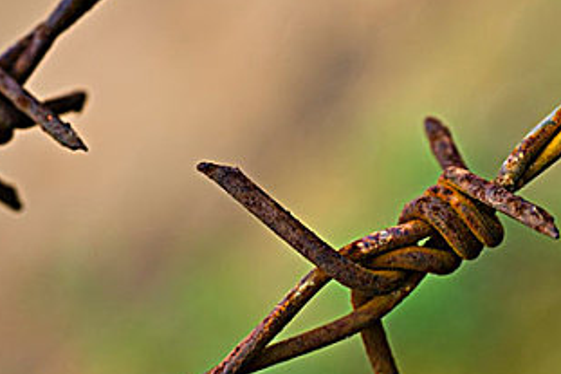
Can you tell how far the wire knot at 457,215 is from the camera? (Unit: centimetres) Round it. 19 centimetres
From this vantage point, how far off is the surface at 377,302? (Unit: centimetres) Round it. 19 centimetres
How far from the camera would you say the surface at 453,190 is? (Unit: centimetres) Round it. 19 centimetres
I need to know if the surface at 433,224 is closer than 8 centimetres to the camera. Nope
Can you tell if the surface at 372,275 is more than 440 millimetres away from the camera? Nope
